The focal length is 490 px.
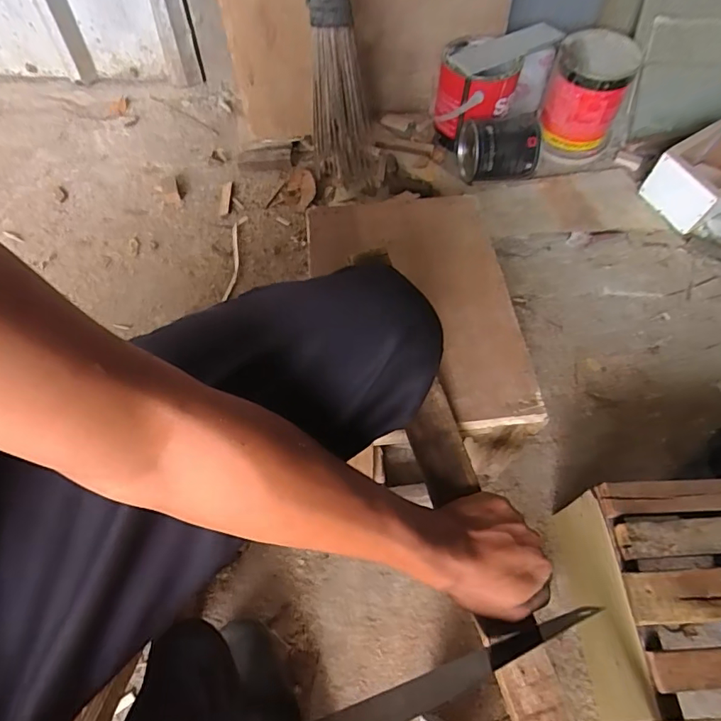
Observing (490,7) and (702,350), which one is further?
(490,7)

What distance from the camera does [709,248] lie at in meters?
0.896

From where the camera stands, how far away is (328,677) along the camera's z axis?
1.829 feet

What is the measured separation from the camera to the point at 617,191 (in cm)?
97.9

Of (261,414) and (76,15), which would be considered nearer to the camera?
(261,414)

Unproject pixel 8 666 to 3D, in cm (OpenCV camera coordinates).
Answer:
(-21.9, 19.1, 30.4)

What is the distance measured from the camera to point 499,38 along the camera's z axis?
38.96 inches

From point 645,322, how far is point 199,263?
30.81 inches

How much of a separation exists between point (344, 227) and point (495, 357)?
0.855ft

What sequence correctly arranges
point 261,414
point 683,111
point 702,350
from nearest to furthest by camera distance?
point 261,414 < point 702,350 < point 683,111

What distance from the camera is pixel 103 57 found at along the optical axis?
3.752 feet

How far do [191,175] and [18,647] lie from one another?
0.920 m

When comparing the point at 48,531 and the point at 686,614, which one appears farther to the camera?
the point at 686,614

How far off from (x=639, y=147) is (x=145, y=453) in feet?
3.667

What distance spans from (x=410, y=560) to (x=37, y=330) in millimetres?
269

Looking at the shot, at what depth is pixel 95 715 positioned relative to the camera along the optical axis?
19.04 inches

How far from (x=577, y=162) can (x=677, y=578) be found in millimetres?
862

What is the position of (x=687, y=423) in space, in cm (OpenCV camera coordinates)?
(47.2, 9.1, 70.9)

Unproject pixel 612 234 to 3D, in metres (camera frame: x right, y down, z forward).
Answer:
(0.466, -0.233, 0.913)

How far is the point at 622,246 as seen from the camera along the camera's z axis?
35.55 inches

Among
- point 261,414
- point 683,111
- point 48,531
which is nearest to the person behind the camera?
point 261,414

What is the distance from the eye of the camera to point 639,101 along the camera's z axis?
1.005 meters

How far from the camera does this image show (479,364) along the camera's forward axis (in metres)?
0.512
